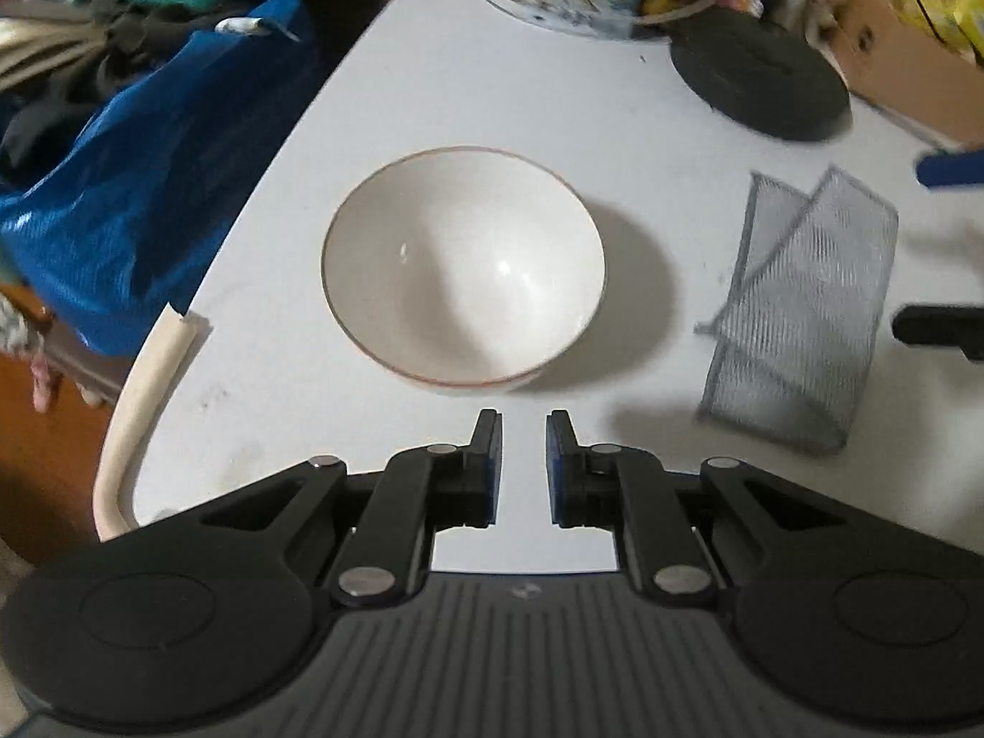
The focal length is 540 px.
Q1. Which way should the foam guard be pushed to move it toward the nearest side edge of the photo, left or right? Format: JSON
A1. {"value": "left"}

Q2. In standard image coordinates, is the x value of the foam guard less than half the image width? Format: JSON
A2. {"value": "yes"}

